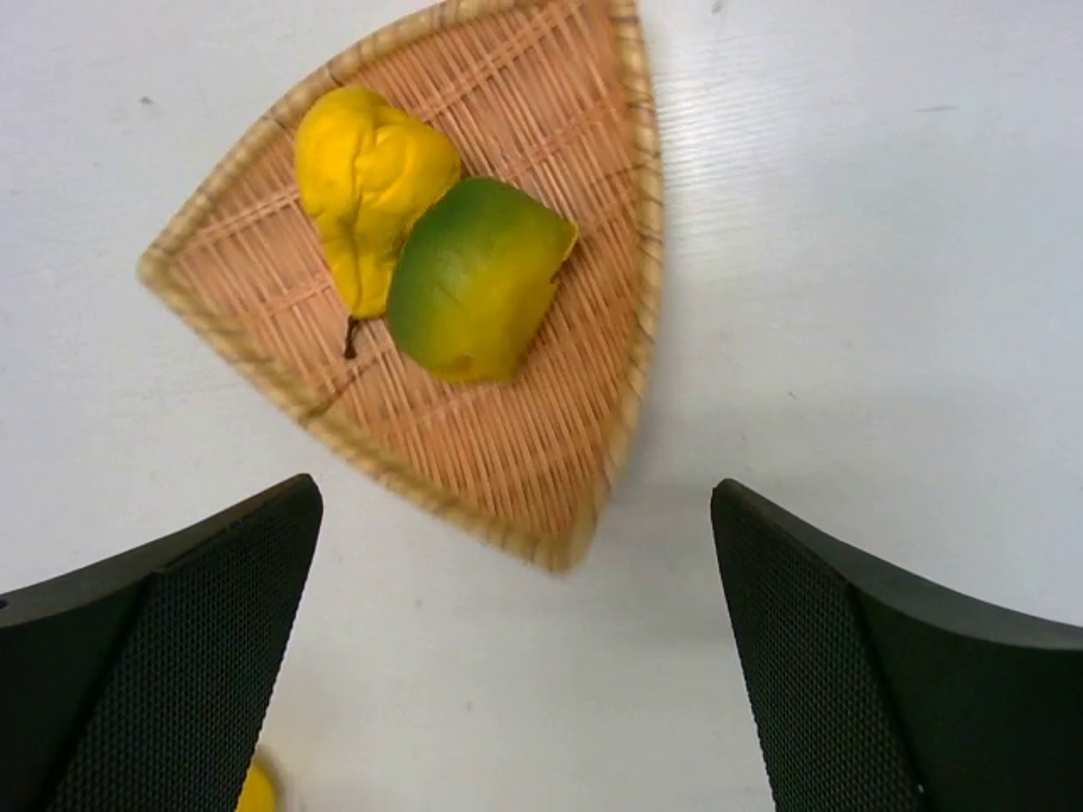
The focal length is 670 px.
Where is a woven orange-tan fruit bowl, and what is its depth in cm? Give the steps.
Position in the image: (535, 85)
Endpoints: (329, 446), (646, 64)
Size in pixels = √((646 - 329)² + (446 - 64)²) = 496 px
Actual size ≈ 19.7 cm
Distance = focal length × actual size / size in pixels = 670 × 19.7 / 496 = 26.6 cm
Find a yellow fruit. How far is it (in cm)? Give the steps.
Position in the image: (476, 279)
Endpoints: (430, 370), (519, 192)
Size in pixels = √((519 - 430)² + (370 - 192)²) = 199 px
Actual size ≈ 7.4 cm
Distance = focal length × actual size / size in pixels = 670 × 7.4 / 199 = 24.9 cm
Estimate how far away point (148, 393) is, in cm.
33.7
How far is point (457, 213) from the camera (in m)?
0.238
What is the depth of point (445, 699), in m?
0.345
